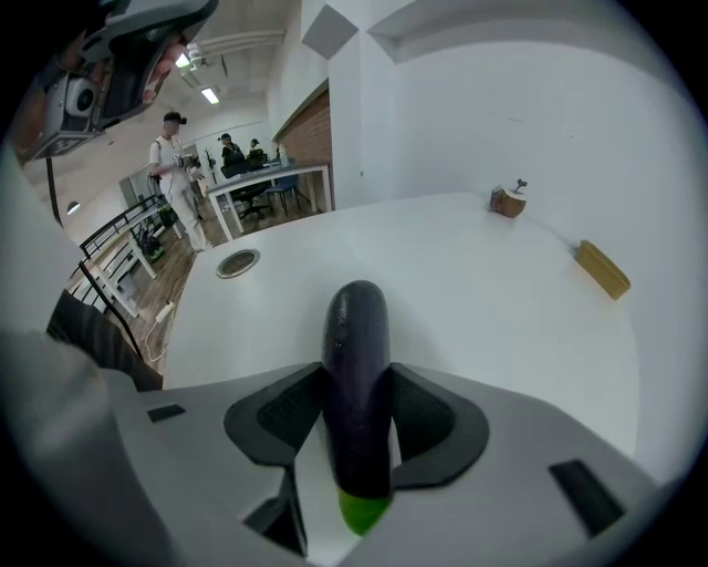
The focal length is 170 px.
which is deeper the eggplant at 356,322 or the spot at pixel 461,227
spot at pixel 461,227
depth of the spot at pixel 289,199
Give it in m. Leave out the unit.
3.296
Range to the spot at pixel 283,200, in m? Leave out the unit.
2.750
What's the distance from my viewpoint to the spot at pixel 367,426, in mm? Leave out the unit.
76
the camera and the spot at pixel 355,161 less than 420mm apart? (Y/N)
N
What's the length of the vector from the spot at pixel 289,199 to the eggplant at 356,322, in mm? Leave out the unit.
3955
